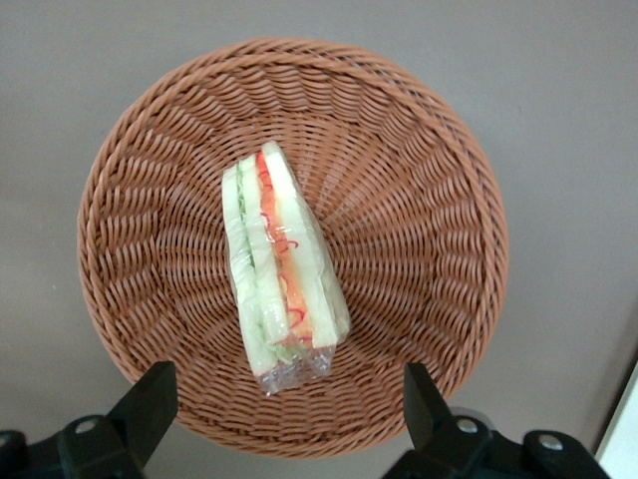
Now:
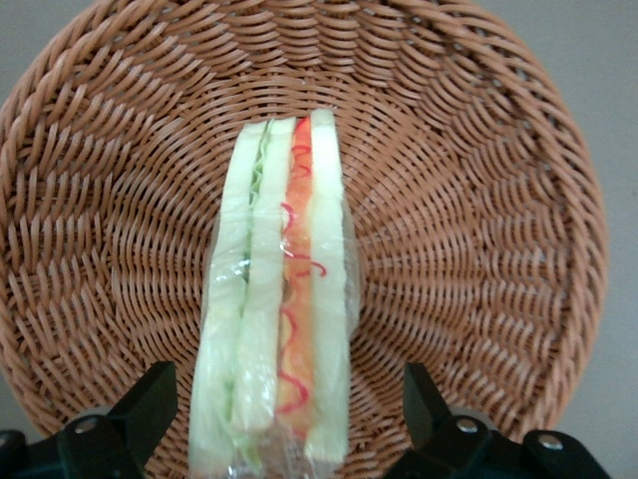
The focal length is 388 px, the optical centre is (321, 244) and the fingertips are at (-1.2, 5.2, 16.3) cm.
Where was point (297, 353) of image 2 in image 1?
[292, 294]
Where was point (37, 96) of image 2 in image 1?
[106, 170]
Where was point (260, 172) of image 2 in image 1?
[242, 198]
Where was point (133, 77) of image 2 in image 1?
[163, 145]
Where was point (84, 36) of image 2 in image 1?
[129, 127]
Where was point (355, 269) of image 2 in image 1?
[318, 238]
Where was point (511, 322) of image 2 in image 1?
[454, 285]
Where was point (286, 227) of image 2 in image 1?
[267, 226]
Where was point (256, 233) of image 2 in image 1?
[250, 236]
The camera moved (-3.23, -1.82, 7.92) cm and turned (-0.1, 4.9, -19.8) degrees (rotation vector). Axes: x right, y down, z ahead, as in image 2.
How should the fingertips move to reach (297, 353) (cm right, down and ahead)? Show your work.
Same point in image 1: (292, 294)
Lens distortion: small
Corrected for the turn = (292, 294) rotated by (0.1, -4.9, 19.8) degrees = (244, 275)
Disparity in y = 275 − 353 = -78 px
Pixels from centre = 275 − 244 = 31 px
Depth = (focal length × move down − pixels from centre × move ahead) / disparity = (388 × (-1.82) − 31 × 7.92) / (-78) = (-706.16 − 245.52) / (-78) = -951.68 / (-78) = 12.2 cm
Right of the camera = (x − centre x) × depth / focal length = (297 − 321) × 12.2 / 388 = -0.8 cm
Down from the camera = (y − centre y) × depth / focal length = (353 − 244) × 12.2 / 388 = 3.4 cm
From the fingertips = (right, down, depth) − fingertips = (-0.8, 3.4, 12.2) − (-1.2, 5.2, 16.3) = (0.4, -1.8, -4.1) cm
Between the fingers? no
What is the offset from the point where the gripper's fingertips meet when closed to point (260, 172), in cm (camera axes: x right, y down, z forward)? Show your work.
Same point in image 1: (242, 198)
Lens distortion: small
Corrected for the turn = (242, 198) rotated by (0.1, -4.9, 19.8) degrees = (228, 166)
Disparity in x = 228 − 260 = -32 px
Pixels from centre = 228 − 321 = -93 px
Depth = (focal length × move right − pixels from centre × move ahead) / disparity = (388 × (-3.23) − (-93) × 7.92) / (-32) = (-1253.24 − (-736.56)) / (-32) = -516.68 / (-32) = 16.1 cm
Right of the camera = (x − centre x) × depth / focal length = (260 − 321) × 16.1 / 388 = -2.5 cm
Down from the camera = (y − centre y) × depth / focal length = (172 − 244) × 16.1 / 388 = -3.0 cm
From the fingertips = (right, down, depth) − fingertips = (-2.5, -3.0, 16.1) − (-1.2, 5.2, 16.3) = (-1.3, -8.2, -0.2) cm
Between the fingers? no
